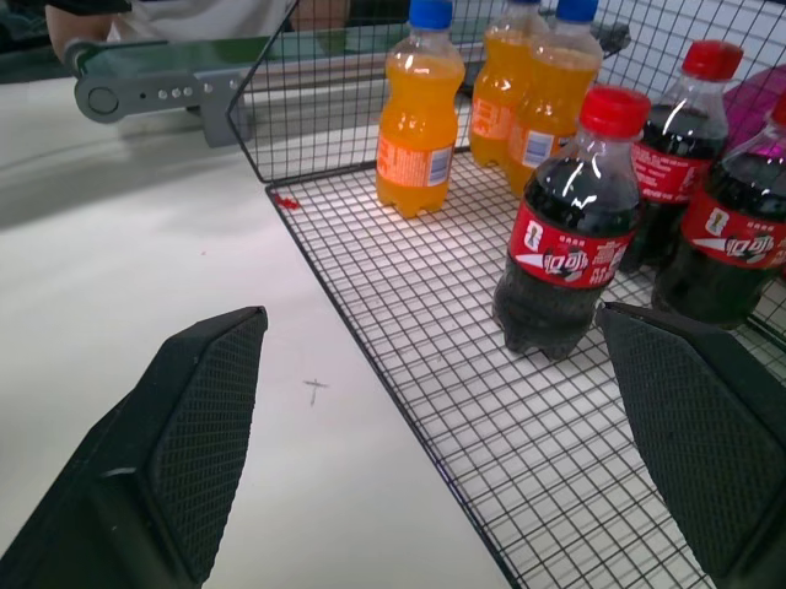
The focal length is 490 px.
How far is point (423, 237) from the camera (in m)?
0.39
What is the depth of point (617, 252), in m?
0.25
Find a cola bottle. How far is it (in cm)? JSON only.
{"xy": [571, 239], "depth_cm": 24.8}
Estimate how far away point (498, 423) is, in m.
0.27
